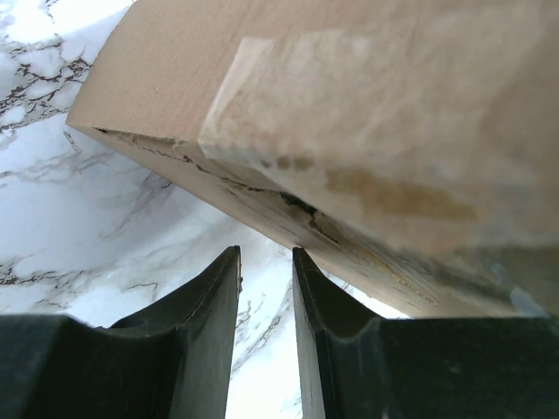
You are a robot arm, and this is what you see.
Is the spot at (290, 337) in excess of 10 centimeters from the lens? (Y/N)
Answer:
Y
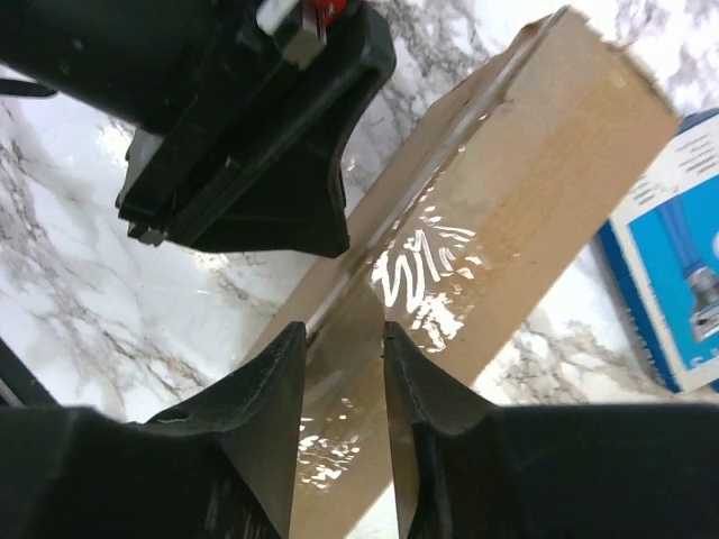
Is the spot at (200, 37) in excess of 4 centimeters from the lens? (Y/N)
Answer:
Y
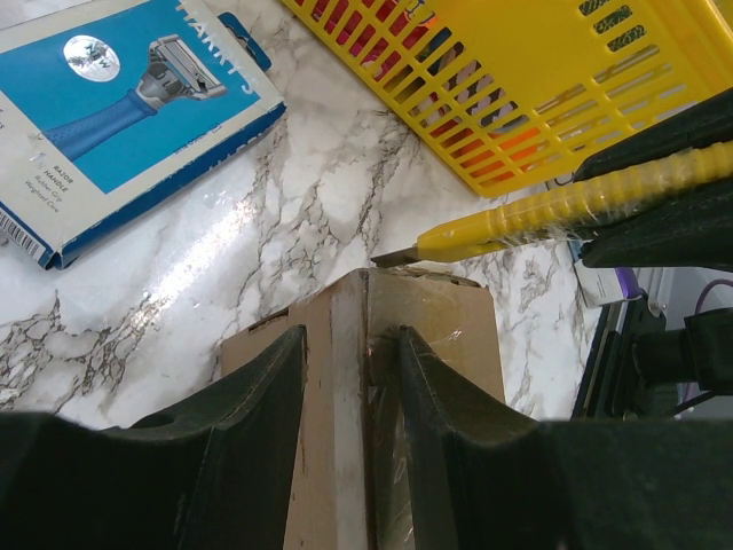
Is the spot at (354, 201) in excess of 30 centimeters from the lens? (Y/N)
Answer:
Y
